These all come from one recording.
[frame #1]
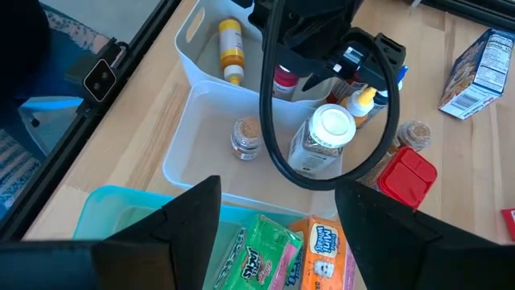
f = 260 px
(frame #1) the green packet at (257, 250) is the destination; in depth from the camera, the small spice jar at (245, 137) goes closer
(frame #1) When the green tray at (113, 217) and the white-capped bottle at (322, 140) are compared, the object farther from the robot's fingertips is the green tray.
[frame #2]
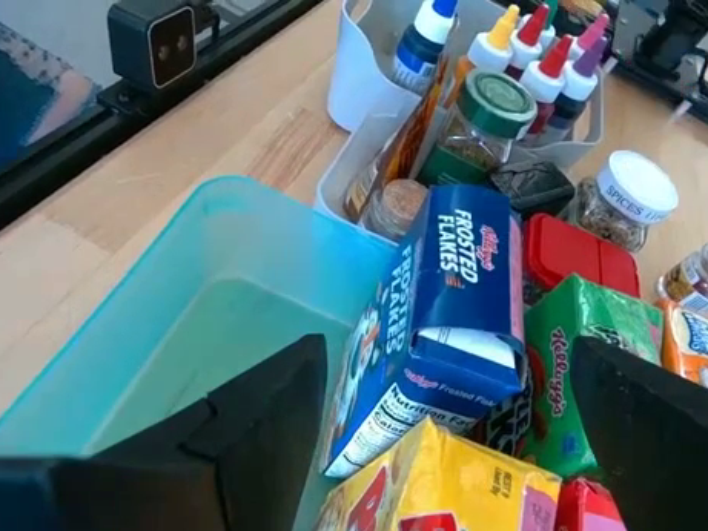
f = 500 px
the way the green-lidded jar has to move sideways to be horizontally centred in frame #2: left.
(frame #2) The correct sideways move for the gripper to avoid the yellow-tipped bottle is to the left.
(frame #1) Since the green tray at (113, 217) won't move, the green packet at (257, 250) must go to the left in the image to meet it.
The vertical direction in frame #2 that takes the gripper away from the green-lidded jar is down.
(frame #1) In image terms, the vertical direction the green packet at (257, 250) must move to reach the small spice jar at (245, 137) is up.
